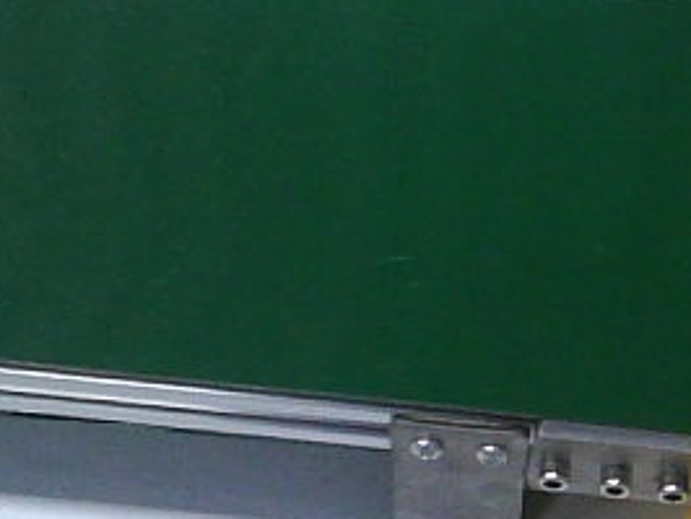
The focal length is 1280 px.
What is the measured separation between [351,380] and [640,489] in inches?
2.89

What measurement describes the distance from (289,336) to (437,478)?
2.01 inches

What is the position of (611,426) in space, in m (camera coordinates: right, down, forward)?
(0.062, 0.039, 0.292)

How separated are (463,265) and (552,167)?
0.041 m

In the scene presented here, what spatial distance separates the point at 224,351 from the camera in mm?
308

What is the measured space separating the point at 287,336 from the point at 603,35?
133 mm

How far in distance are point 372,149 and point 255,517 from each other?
10.8 cm

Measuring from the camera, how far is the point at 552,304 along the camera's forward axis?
12.30 inches

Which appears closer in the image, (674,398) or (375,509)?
(674,398)

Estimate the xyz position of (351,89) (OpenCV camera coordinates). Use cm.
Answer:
(0.2, -4.7, 35.6)

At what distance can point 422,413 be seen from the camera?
0.298m

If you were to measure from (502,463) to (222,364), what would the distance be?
0.231ft

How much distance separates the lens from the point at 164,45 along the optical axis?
14.48 inches

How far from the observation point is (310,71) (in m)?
0.361

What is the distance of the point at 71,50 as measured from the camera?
0.368m

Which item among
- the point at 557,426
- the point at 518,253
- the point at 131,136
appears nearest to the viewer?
the point at 557,426

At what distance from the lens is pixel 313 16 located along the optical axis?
1.222 ft

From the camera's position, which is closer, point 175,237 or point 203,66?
point 175,237

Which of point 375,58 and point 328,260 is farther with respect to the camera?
point 375,58

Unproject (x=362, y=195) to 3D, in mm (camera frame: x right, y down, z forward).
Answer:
(4, -17, 335)

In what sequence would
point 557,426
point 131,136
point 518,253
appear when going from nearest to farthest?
point 557,426 < point 518,253 < point 131,136

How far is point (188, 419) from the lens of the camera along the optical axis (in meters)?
0.308

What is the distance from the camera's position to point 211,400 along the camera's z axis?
30.4cm
